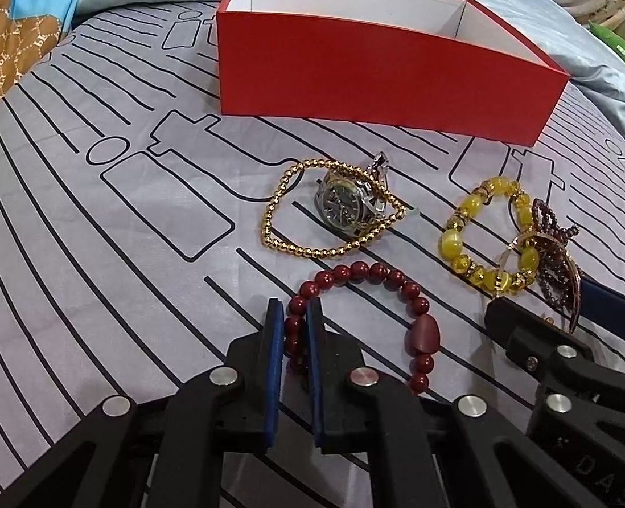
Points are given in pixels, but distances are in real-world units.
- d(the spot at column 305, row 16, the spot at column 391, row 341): 153 mm
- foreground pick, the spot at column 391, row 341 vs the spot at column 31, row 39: the spot at column 391, row 341
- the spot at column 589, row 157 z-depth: 229 mm
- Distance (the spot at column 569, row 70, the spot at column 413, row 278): 492 mm
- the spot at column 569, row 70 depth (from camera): 365 mm
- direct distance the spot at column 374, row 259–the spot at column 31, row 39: 414 mm
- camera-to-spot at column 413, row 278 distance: 148 mm
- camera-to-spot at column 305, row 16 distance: 142 mm
